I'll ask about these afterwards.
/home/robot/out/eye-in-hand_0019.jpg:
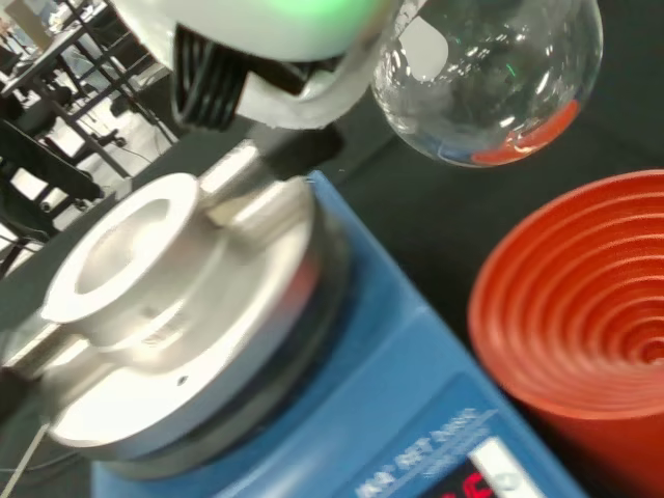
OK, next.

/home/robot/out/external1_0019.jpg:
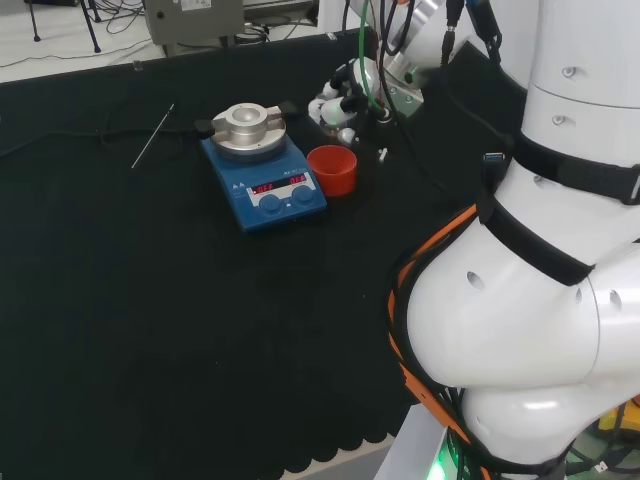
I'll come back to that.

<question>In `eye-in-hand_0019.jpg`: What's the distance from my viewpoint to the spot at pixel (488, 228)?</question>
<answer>About 323 mm from the camera.</answer>
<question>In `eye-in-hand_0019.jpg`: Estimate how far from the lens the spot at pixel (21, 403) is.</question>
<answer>About 255 mm.</answer>
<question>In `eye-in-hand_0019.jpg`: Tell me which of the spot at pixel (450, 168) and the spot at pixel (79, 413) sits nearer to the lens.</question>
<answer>It's the spot at pixel (79, 413).</answer>
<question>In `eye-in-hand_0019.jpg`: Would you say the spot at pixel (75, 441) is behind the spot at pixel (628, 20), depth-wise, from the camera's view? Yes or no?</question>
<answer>No.</answer>
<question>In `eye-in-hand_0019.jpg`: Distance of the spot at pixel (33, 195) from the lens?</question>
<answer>3207 mm.</answer>
